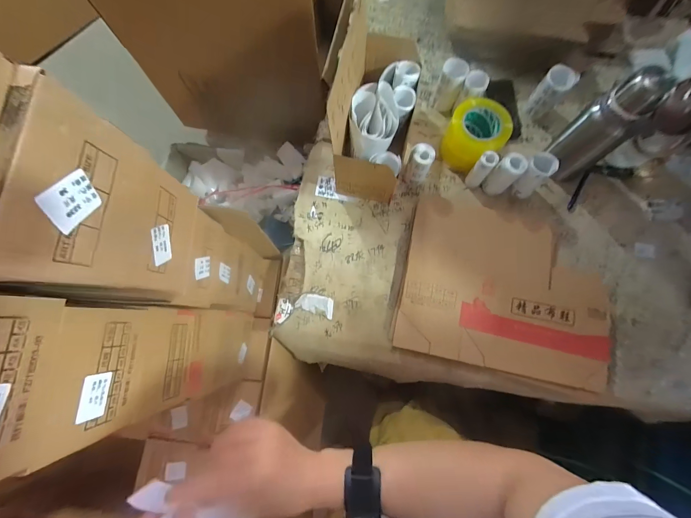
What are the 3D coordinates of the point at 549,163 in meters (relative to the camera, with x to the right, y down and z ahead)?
(0.429, -0.201, 0.634)

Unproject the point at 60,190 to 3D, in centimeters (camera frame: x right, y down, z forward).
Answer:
(-19.0, -4.6, 20.2)

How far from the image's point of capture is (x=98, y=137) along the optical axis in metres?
0.226

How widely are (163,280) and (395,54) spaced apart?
0.676 meters

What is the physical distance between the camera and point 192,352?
1.464ft

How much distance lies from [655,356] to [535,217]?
37.9 centimetres

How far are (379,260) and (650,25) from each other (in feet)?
3.715

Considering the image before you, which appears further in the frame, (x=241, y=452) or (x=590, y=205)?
(x=590, y=205)

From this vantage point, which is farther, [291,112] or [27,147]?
[291,112]

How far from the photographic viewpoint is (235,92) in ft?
3.589

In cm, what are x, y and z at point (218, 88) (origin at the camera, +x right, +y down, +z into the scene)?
(-44.9, -60.4, 107.4)

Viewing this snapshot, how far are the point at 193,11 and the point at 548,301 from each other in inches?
48.69

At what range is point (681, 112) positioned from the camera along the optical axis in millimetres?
601

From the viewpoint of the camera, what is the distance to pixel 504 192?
692mm

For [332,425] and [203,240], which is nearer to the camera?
[203,240]

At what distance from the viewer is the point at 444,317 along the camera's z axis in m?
0.616

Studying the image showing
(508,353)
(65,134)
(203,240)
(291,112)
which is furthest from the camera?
(291,112)

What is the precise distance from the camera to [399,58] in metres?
0.683

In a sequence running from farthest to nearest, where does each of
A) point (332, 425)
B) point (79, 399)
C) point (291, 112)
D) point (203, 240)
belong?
1. point (291, 112)
2. point (332, 425)
3. point (203, 240)
4. point (79, 399)

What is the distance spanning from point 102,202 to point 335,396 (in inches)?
39.57

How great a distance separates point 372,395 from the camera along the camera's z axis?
102.4cm

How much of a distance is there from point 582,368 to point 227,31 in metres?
1.329

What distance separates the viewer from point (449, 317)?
618 millimetres
